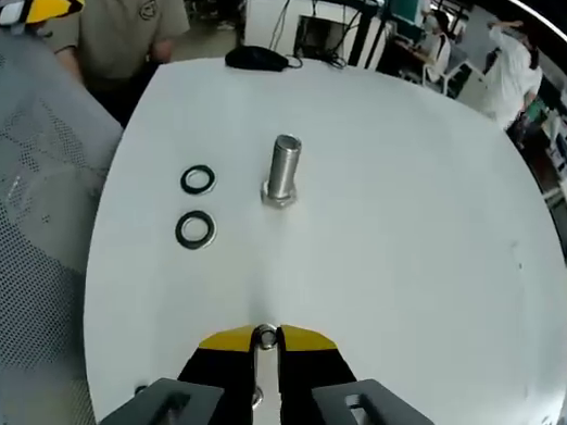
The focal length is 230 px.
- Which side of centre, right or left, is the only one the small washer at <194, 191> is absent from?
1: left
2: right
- 2
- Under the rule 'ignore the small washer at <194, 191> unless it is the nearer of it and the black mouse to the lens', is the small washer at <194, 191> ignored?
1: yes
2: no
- 2
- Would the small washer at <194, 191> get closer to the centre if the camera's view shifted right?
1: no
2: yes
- 1
